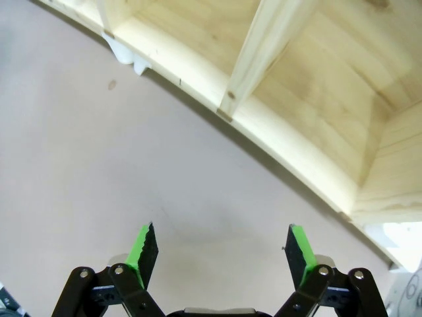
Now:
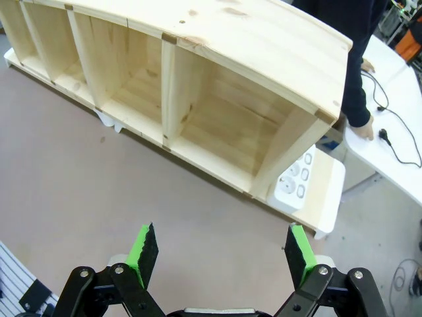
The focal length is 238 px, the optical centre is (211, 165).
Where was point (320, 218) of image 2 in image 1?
[410, 253]
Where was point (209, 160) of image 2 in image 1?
[299, 149]
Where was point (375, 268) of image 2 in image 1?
hidden
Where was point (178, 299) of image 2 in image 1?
out of view
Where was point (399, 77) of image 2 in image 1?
out of view
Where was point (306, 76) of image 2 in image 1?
out of view
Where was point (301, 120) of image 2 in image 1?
out of view
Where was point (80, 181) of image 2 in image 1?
[68, 152]
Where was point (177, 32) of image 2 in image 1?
out of view
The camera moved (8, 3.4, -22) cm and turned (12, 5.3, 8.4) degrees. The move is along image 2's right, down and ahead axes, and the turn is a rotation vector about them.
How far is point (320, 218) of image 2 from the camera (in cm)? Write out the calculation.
Match in image 1: (410, 253)
Lens distortion: too large to triangulate
Depth by eye ≈ 49.8 cm
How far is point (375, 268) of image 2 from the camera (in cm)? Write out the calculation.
Match in image 1: hidden, so can't triangulate
Depth by eye ≈ 147.2 cm
